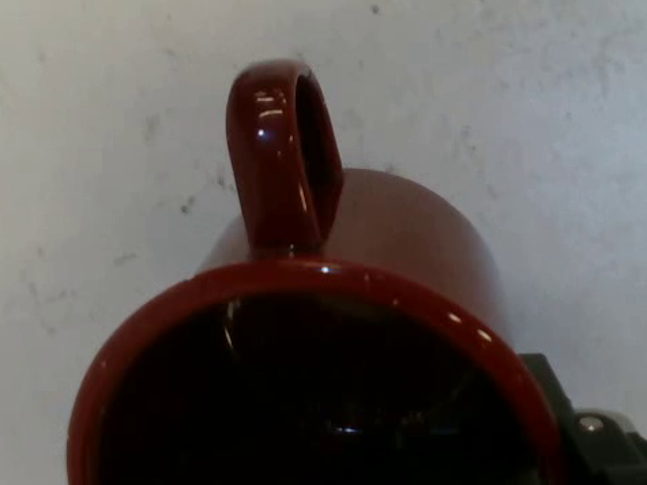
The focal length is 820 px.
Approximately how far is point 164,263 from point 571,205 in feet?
0.464

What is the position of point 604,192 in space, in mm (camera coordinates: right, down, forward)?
(88, -16, 255)

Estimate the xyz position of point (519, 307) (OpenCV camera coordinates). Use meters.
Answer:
(0.062, 0.021, 0.258)

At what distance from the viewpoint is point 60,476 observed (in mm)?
298

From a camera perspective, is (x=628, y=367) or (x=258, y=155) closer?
(x=258, y=155)

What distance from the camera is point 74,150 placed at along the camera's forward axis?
31.2cm

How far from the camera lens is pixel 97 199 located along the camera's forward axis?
30.7 cm

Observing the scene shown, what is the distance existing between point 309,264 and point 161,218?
181mm

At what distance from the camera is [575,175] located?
258 mm

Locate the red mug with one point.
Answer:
(322, 395)

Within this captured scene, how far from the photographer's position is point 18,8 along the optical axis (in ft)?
1.070

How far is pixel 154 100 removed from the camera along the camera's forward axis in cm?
30.4

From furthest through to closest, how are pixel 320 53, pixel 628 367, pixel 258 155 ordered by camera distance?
pixel 320 53
pixel 628 367
pixel 258 155

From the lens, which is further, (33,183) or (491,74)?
(33,183)

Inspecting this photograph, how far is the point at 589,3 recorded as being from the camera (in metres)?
0.264

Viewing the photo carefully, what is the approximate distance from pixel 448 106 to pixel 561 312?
77mm

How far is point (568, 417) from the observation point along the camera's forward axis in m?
0.139
